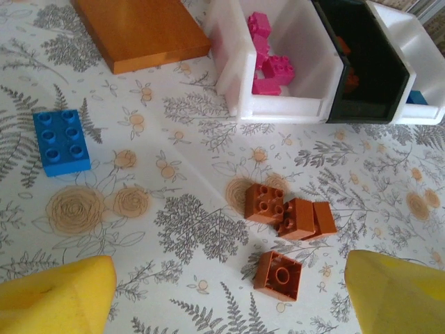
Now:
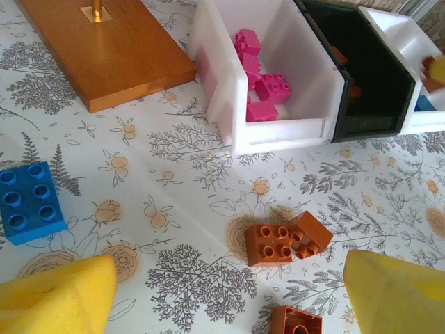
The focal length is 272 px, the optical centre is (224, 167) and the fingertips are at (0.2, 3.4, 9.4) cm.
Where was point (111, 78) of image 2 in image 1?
[133, 44]
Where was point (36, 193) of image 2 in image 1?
[68, 133]
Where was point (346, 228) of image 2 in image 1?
[332, 199]
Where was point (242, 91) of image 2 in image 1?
[250, 65]
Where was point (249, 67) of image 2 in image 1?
[258, 48]
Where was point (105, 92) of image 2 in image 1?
[127, 56]
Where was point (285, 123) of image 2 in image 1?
[286, 99]
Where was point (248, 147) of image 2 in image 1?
[251, 116]
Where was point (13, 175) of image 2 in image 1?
[49, 116]
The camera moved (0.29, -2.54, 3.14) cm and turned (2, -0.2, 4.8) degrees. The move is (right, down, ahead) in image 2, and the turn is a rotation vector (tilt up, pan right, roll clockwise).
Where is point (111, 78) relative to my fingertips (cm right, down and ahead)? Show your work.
Match in image 1: (133, 44)
Lens distortion: small
Without the rotation = (133, 44) rotated by (-2, 0.2, -4.8) degrees = (126, 63)
Parallax in x = 126 − 111 = 15 px
Pixels from centre = 126 − 224 = -98 px
Depth = (focal length × move right − pixels from centre × move ahead) ÷ parallax = (272 × 0.29 − (-98) × 3.14) ÷ 15 = (78.88 − (-307.72)) ÷ 15 = 386.6 ÷ 15 = 25.8 cm
Right of the camera ≈ -10.9 cm
Down from the camera ≈ -8.5 cm
Offset = (right, down, depth) − fingertips = (-10.9, -8.5, 25.8) − (0.2, 3.4, 9.4) = (-11.1, -11.9, 16.4) cm
If I closed now, would that point be between the fingertips? no
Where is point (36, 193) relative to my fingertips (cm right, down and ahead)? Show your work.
Match in image 1: (68, 133)
Lens distortion: small
Without the rotation = (68, 133) rotated by (-2, 0.2, -4.8) degrees = (68, 156)
Parallax in y = 156 − 193 = -37 px
Pixels from centre = 156 − 167 = -11 px
Depth = (focal length × move down − pixels from centre × move ahead) ÷ parallax = (272 × (-2.54) − (-11) × 3.14) ÷ (-37) = (-690.88 − (-34.54)) ÷ (-37) = -656.34 ÷ (-37) = 17.7 cm
Right of the camera ≈ -12.4 cm
Down from the camera ≈ 1.7 cm
Offset = (right, down, depth) − fingertips = (-12.4, 1.7, 17.7) − (0.2, 3.4, 9.4) = (-12.6, -1.7, 8.3) cm
If I closed now, would that point be between the fingertips? no
